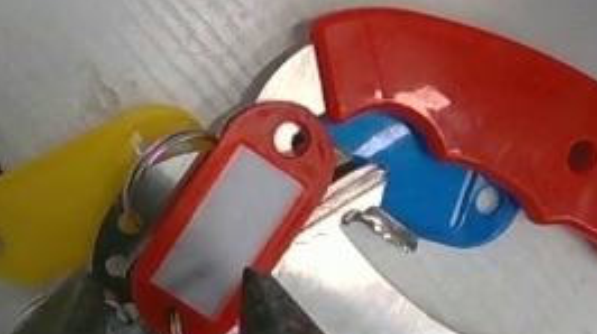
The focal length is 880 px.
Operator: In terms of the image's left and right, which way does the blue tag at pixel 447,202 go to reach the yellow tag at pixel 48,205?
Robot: left
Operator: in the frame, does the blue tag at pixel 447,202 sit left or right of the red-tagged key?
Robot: right
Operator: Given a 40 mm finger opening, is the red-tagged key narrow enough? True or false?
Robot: true
